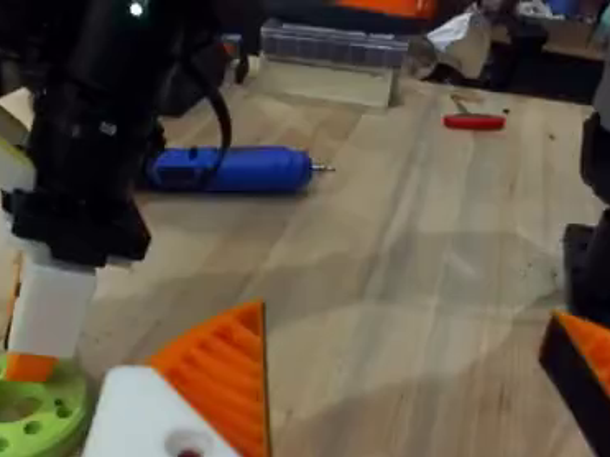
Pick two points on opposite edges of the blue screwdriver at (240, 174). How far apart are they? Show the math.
Physical size: about 4.3 cm
Edge pixels: (240, 147), (240, 191)
Apparent size = 191 - 147 = 44 px
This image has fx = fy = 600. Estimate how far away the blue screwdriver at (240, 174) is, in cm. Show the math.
Depth = focal length * physical size / apparent size = 600 * 4.3 / 44 = 58.6 cm
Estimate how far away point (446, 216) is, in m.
0.59
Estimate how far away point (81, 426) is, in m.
0.35
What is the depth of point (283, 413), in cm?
37.8
